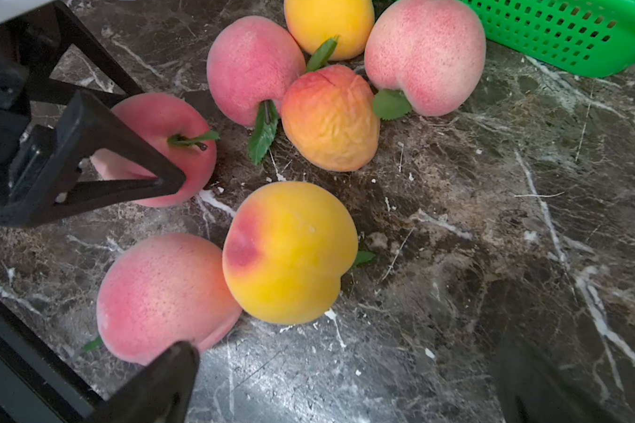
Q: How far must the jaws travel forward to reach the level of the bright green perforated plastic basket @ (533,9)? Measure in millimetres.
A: 176 millimetres.
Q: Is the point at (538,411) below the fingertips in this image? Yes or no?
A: Yes.
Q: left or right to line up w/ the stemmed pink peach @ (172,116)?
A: Left.
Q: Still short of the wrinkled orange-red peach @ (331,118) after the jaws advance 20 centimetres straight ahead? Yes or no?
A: No.
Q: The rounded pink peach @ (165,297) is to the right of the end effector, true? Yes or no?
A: No.
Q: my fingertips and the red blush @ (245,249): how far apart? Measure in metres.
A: 0.099 metres.
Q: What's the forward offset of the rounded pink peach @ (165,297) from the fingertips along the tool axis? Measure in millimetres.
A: 65 millimetres.
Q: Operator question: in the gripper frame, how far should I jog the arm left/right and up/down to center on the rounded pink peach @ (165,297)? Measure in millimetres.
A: 102 millimetres left, 47 millimetres down.
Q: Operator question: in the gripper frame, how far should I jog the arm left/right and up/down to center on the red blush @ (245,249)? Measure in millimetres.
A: 58 millimetres left, 25 millimetres down.
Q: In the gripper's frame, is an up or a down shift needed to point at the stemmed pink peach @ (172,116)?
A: Up.
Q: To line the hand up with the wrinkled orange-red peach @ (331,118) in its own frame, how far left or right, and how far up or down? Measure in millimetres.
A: 12 millimetres left, 27 millimetres up.
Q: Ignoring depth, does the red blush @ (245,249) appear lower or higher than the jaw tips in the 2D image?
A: Higher.
